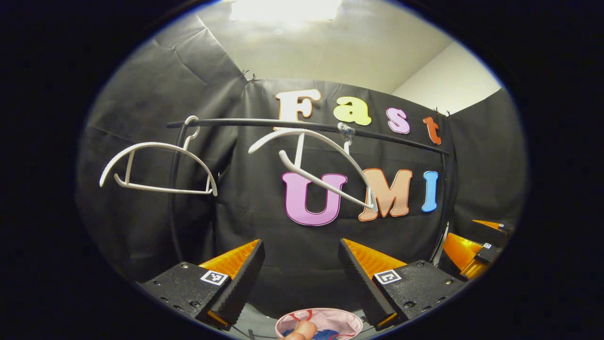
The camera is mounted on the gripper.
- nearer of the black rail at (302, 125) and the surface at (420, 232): The black rail at (302, 125).
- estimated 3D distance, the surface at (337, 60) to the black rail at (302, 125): 153.9 centimetres.
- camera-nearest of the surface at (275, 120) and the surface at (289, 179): The surface at (275, 120).
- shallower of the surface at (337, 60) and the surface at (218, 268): The surface at (218, 268).
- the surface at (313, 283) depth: 59.4 centimetres.
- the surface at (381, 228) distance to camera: 64.8 centimetres.
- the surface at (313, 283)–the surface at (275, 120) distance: 85.2 centimetres.
